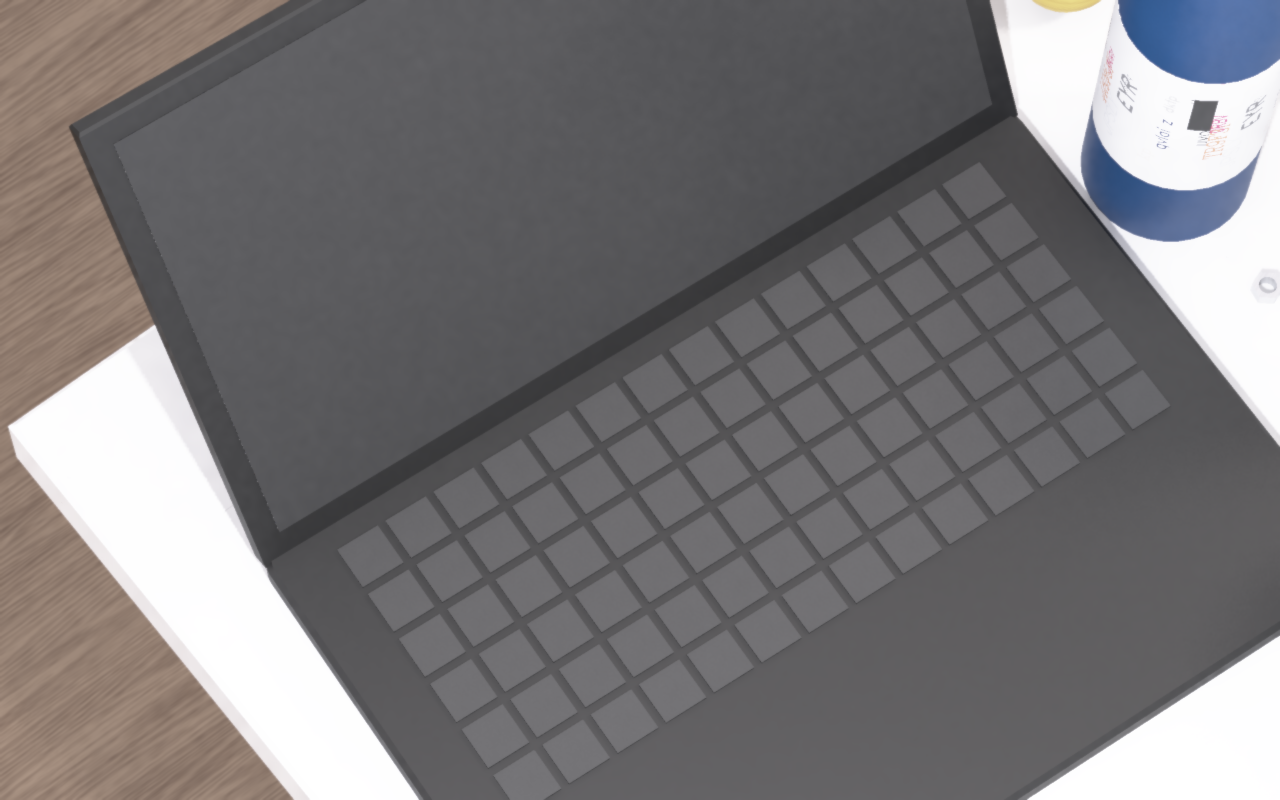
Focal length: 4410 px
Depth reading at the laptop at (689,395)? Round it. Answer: about 149 centimetres
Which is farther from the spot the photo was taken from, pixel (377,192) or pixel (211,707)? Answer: pixel (211,707)
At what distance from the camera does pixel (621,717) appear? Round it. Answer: about 144 centimetres
